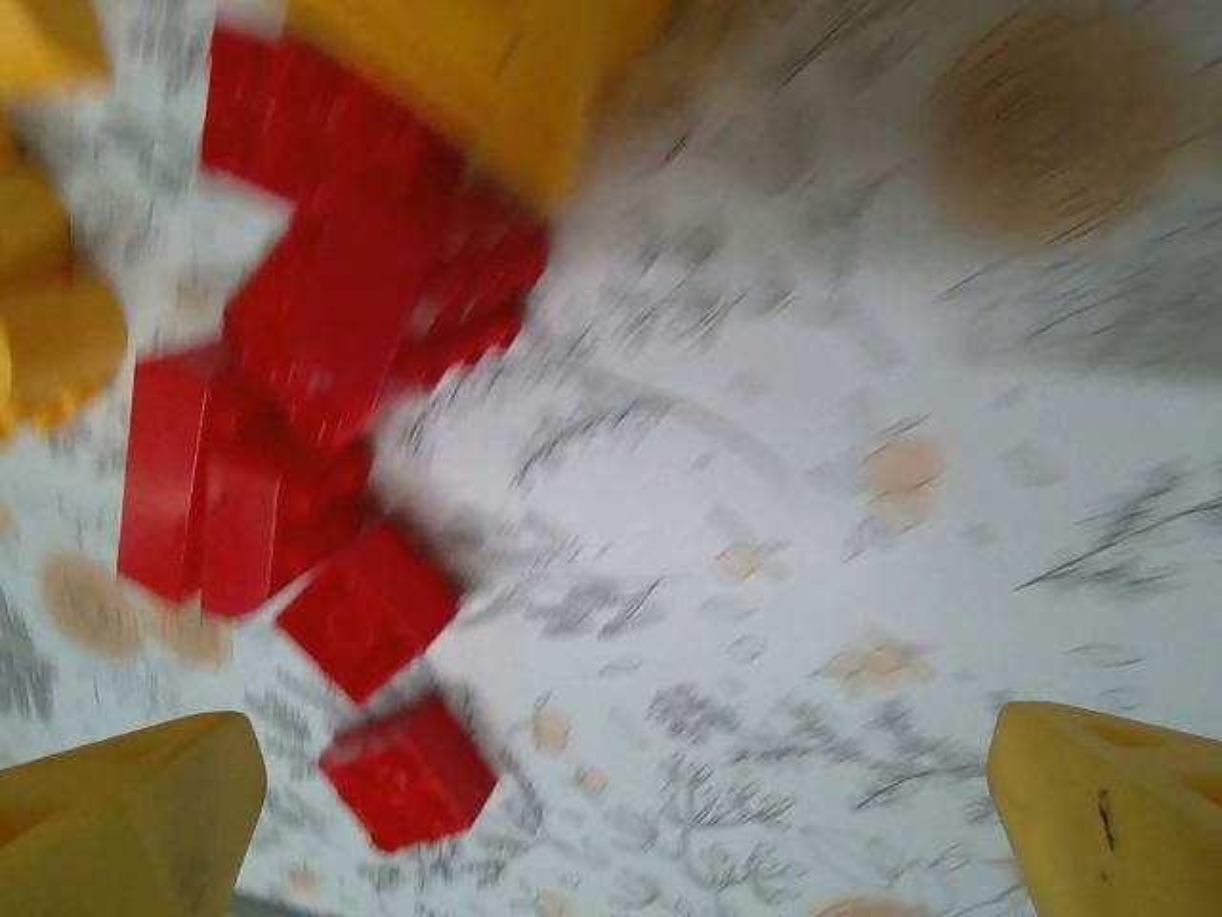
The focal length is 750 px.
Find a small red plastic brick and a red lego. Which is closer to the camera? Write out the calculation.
Small red plastic brick: pixel (287, 507), depth ≈ 16.7 cm
Red lego: pixel (409, 772), depth ≈ 20.0 cm
Comparison: 16.7 < 20.0
Closer: small red plastic brick
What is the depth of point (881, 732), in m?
0.176
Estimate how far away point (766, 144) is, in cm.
14.0
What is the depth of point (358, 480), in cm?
18.5
